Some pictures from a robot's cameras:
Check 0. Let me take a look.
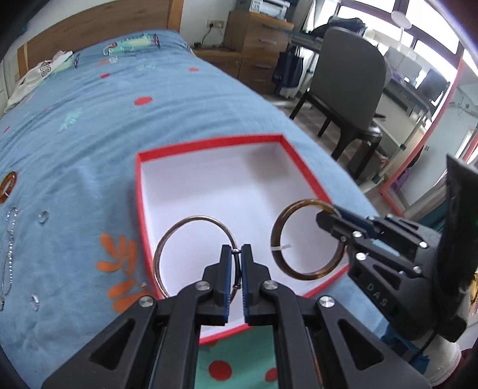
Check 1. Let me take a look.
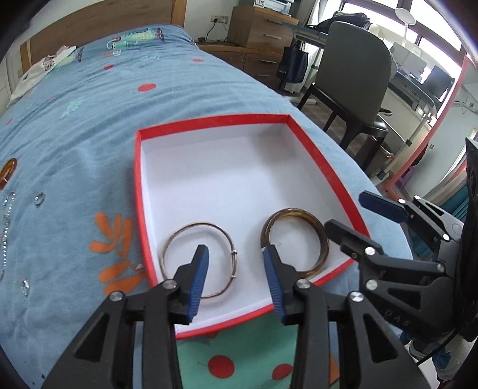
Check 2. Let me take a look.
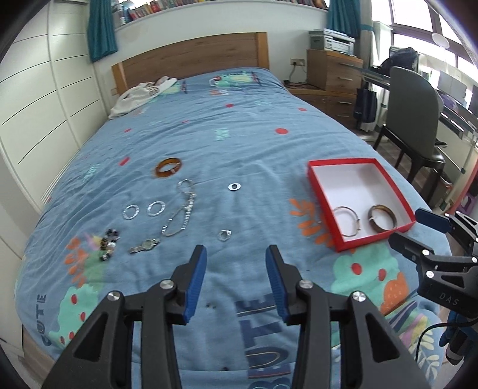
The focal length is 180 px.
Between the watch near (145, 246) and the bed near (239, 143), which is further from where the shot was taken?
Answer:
the bed
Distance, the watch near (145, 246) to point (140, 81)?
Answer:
181.9 centimetres
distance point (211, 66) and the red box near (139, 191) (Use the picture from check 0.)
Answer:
71.2 centimetres
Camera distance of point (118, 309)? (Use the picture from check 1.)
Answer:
5.5 centimetres
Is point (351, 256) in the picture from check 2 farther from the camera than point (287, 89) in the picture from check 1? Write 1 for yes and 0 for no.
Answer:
0
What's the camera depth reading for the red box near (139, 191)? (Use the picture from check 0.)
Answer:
17.0 centimetres
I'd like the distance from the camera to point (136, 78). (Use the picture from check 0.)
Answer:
41.8 centimetres
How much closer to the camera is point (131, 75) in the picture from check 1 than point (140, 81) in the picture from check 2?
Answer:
98.6 centimetres
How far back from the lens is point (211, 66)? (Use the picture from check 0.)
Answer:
61.5 centimetres
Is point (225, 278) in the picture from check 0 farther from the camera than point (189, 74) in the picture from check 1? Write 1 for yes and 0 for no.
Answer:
0
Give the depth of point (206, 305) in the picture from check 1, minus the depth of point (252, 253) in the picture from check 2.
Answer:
-15.0 centimetres
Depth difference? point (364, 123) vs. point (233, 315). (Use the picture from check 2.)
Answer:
128.5 centimetres
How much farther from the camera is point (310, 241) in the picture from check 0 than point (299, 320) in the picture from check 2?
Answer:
14.4 centimetres
